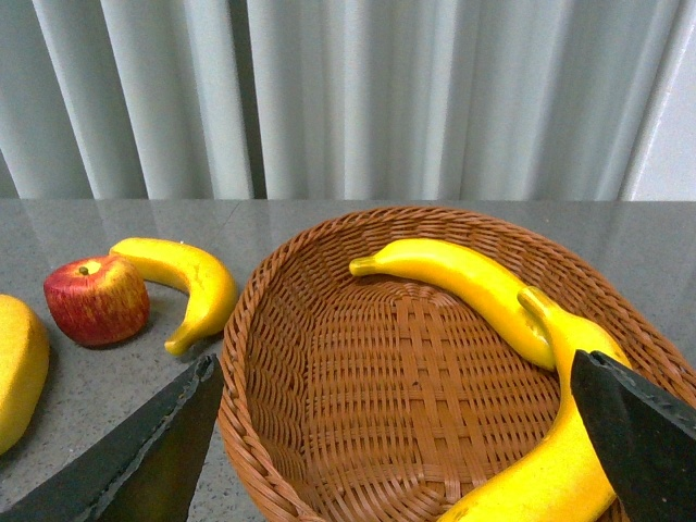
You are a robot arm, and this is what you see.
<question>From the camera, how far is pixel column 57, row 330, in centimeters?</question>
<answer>That's 36.3cm.</answer>
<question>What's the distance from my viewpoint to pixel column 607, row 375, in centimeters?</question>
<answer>8.7cm or so.</answer>
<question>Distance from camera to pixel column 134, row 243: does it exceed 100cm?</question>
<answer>no</answer>
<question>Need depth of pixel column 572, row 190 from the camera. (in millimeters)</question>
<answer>644mm or so.</answer>
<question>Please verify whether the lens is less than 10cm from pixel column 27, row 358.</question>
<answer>no</answer>
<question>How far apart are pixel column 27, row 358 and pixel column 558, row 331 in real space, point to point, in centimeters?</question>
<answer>I'd say 34.4cm.</answer>
